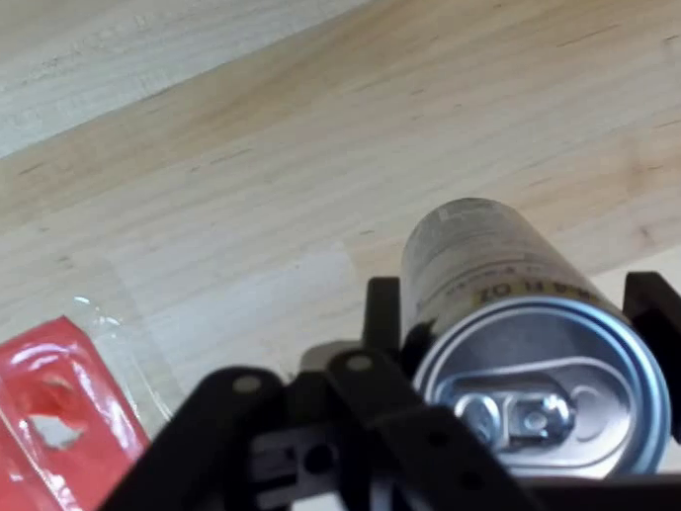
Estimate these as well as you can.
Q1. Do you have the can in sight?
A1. yes

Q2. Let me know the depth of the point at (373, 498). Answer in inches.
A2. 4.2 inches

